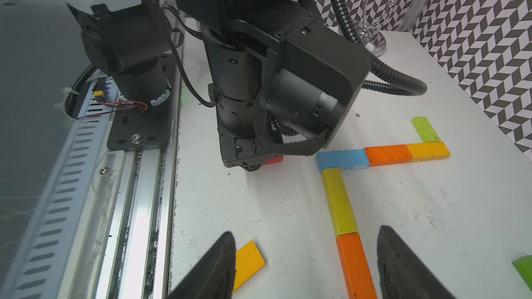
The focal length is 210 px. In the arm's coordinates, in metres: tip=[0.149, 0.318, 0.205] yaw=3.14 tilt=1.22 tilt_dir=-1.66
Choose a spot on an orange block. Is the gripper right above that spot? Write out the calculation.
Orange block: pixel (355, 268)
Where the gripper would land: (254, 294)
Gap right in the image ≈ 0.116 m
Gap up in the image ≈ 0.026 m
Image right, in the arm's axes = (cos(yaw), sin(yaw)) = (cos(3.14), sin(3.14)) = (-1.000, 0.002)
Image up, in the arm's axes = (-sin(yaw), cos(yaw)) = (-0.002, -1.000)
Move = gap right × image right + gap up × image up = 0.116 × (-1.000, 0.002) + 0.026 × (-0.002, -1.000) = (-0.116, -0.026) m
Target = tip + move = (0.149, 0.318) + (-0.116, -0.026) = (0.033, 0.292) m
Length of the move = √((-0.116)² + (-0.026)²) = 0.119 m
Lined up (within 0.02 m)? 0.119 ≥ 0.02, so no
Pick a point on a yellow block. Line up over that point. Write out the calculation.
Yellow block: pixel (338, 202)
Where the gripper would land: (254, 294)
Gap right in the image ≈ 0.105 m
Gap up in the image ≈ 0.098 m
Image right, in the arm's axes = (cos(yaw), sin(yaw)) = (cos(3.14), sin(3.14)) = (-1.000, 0.002)
Image up, in the arm's axes = (-sin(yaw), cos(yaw)) = (-0.002, -1.000)
Move = gap right × image right + gap up × image up = 0.105 × (-1.000, 0.002) + 0.098 × (-0.002, -1.000) = (-0.105, -0.098) m
Target = tip + move = (0.149, 0.318) + (-0.105, -0.098) = (0.044, 0.220) m
Length of the move = √((-0.105)² + (-0.098)²) = 0.144 m
Already lined up (within 0.02 m)? 0.144 ≥ 0.02, so no
